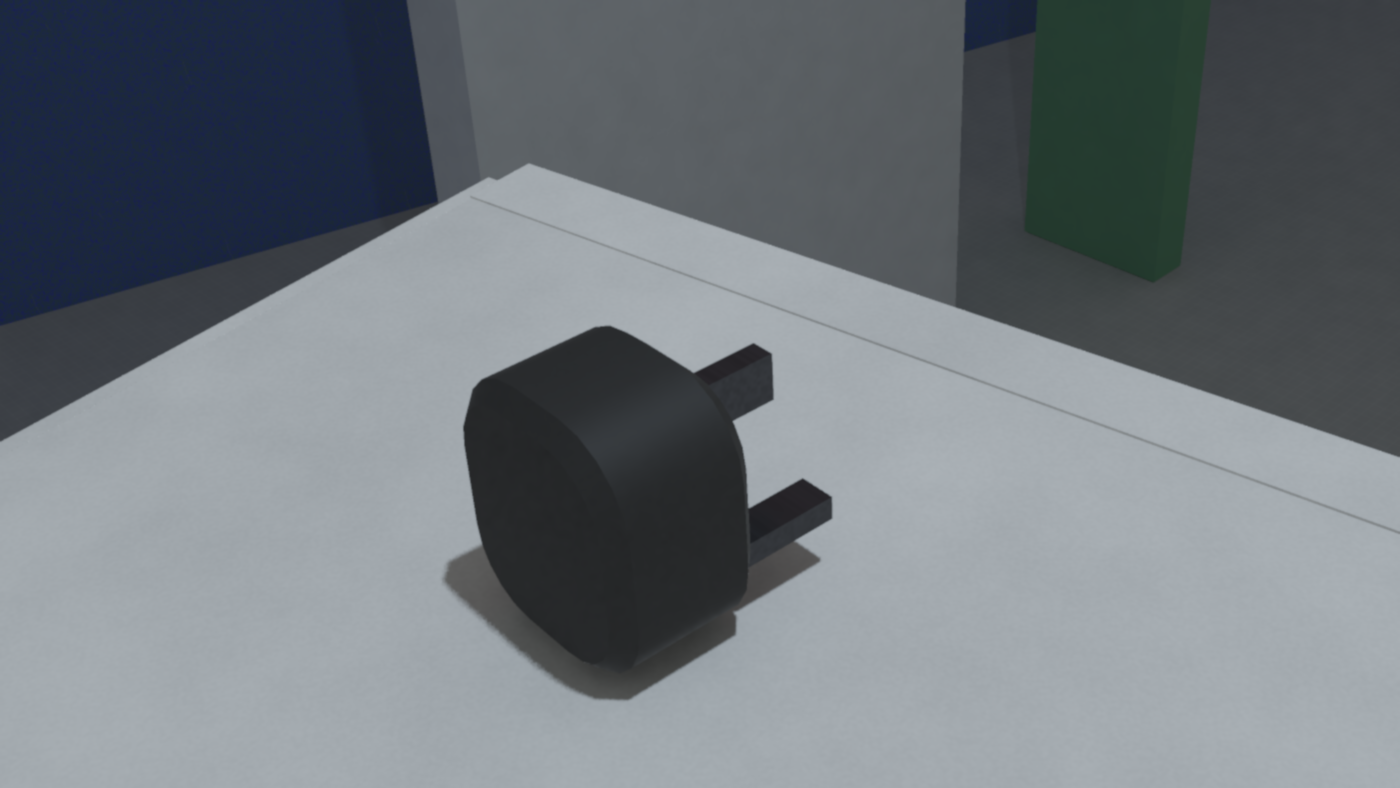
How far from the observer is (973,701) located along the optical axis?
0.230m

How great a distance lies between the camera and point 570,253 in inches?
13.34

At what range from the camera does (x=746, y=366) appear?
243mm

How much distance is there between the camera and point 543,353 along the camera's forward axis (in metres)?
0.235

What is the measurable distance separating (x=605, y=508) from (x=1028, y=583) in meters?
0.070

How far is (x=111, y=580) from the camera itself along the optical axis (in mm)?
262

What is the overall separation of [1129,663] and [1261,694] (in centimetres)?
1.7

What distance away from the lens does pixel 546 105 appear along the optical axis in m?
2.011

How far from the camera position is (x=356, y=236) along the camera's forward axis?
318.8cm

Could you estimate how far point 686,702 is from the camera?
0.765 ft

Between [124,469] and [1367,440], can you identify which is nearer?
[124,469]

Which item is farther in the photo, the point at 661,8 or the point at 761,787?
the point at 661,8

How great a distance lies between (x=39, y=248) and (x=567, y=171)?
1.315m

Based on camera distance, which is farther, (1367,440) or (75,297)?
(75,297)

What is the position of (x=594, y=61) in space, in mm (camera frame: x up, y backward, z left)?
(394, -2036, 125)

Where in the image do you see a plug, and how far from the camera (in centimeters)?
(624, 491), 21.5 centimeters

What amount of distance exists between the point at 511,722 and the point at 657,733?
0.79 inches

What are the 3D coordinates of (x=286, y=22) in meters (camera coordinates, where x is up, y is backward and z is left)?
(0.643, -2.976, 0.716)
